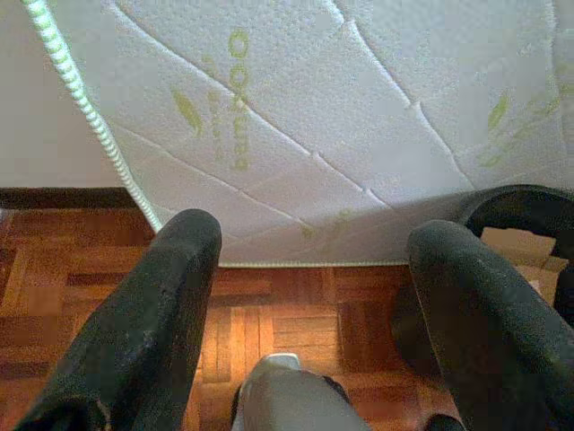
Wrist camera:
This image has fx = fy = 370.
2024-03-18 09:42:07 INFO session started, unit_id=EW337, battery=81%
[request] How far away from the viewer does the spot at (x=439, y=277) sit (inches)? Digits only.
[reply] 3.4
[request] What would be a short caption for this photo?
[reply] Gripper facing a bamboo-print mattress
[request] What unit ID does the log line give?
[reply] EW337
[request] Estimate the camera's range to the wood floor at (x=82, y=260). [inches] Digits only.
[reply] 28.0
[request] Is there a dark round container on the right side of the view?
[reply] Yes, a dark round bin
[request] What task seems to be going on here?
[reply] Unclear; the gripper is open and holding nothing
